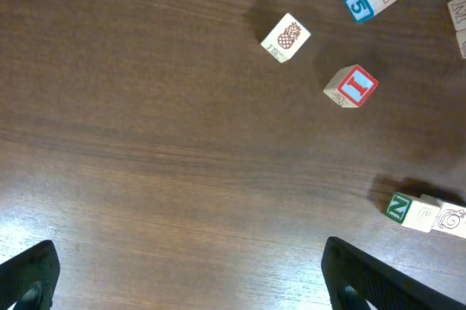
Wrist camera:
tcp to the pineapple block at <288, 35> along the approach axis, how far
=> Around 21 centimetres
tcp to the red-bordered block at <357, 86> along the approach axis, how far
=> Around 20 centimetres
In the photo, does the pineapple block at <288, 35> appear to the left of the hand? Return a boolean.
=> False
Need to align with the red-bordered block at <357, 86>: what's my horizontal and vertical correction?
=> Right by 16 centimetres; up by 1 centimetre
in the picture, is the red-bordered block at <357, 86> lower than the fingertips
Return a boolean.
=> False
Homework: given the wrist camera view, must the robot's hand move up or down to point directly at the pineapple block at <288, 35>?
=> Up
